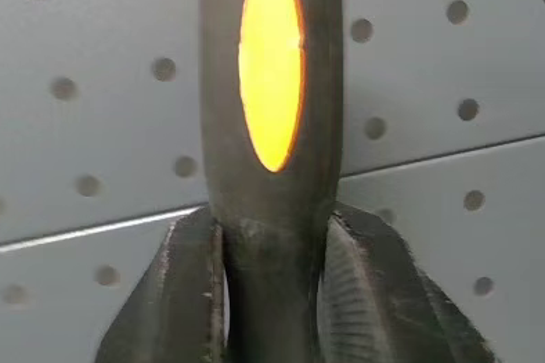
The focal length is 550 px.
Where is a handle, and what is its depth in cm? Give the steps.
Location: (270, 115)
Endpoints: (204, 139), (339, 139)
Size in pixels = 339 - 204 = 135 px
True size ≈ 2.2 cm
Distance from the camera = focal length · true size / size in pixels = 550 · 2.2 / 135 = 9.0 cm
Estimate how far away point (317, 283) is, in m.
0.090
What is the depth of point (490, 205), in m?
0.162
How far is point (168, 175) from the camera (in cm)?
15.3
